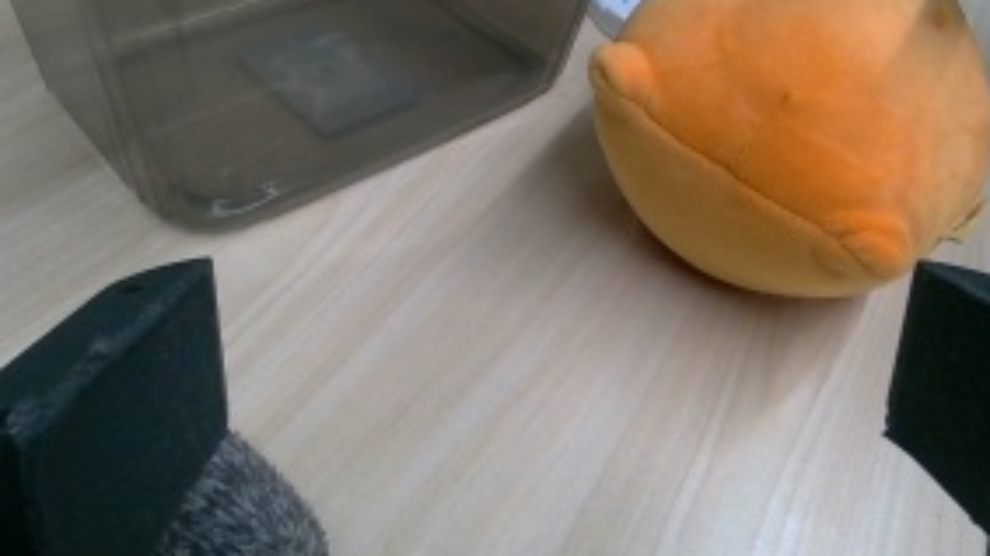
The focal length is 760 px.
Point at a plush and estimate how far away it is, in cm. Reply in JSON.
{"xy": [795, 110], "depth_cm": 21.6}
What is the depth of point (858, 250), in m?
0.212
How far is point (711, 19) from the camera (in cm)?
23.1
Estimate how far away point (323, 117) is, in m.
0.253
